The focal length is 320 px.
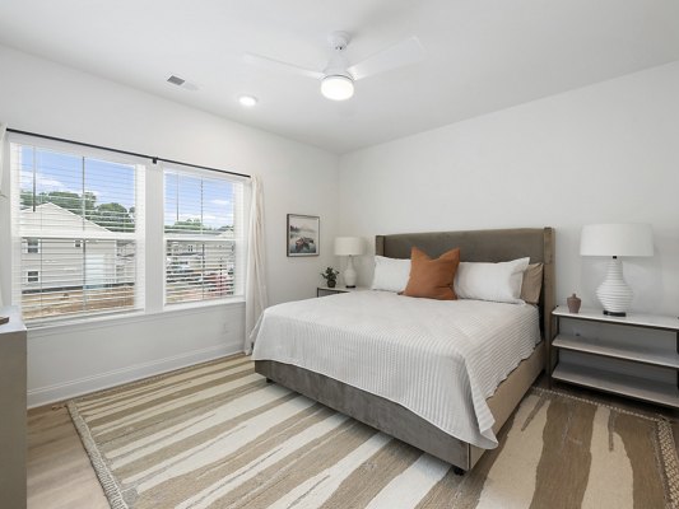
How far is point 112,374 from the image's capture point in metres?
2.97

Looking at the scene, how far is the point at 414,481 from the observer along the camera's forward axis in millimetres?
1704

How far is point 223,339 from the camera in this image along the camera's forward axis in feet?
12.3

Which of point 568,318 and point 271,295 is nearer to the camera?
point 568,318

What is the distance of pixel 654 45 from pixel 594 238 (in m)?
1.46

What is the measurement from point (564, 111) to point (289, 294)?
3703 millimetres

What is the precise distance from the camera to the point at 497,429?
1918mm

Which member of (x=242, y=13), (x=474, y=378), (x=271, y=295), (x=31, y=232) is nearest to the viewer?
(x=474, y=378)

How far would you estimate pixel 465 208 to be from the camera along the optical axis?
147 inches

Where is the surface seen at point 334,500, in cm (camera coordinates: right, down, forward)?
(-2, 121, 159)

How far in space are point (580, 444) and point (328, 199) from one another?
13.0 feet

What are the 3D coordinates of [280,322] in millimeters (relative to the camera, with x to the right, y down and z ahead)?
(-472, 557, 2678)

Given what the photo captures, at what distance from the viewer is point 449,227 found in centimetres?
388

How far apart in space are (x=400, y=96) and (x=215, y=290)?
2.89 meters

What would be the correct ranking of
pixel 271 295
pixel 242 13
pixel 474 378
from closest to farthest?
pixel 474 378 → pixel 242 13 → pixel 271 295

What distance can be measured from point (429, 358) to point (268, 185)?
10.2 ft

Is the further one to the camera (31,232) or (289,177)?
(289,177)

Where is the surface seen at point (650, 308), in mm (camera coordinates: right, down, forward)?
(2628, 455, 2621)

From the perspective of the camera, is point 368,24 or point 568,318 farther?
point 568,318

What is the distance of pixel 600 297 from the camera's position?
8.44 ft

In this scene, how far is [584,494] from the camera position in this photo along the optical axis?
1557 mm

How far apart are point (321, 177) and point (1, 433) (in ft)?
13.4

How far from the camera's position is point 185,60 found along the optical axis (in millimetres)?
2617
